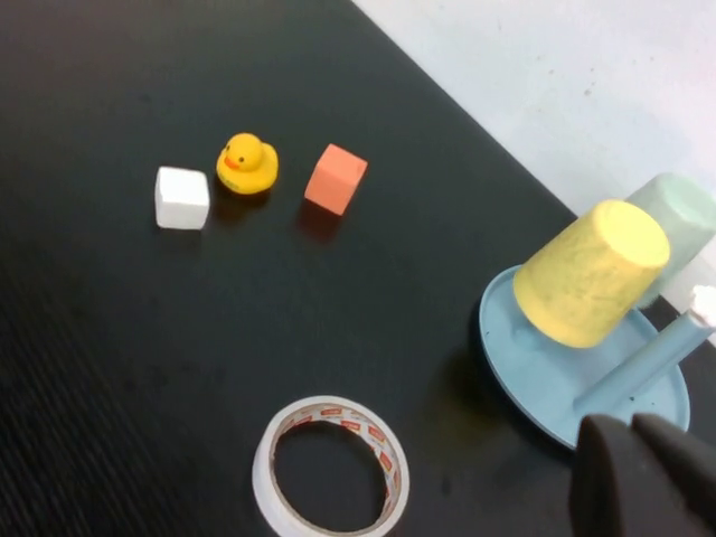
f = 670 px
Q1. Find any cup. Give the pixel, then the depth in centimetres.
A1. [681, 216], 50.3 cm

Q2. Does the photo show a stand?
A2. Yes.

Q3. distance the spot at pixel [517, 41] and the spot at pixel [114, 125]
Measure in centimetres. Reply in plain English.
A3. Looks like 38.6 cm.

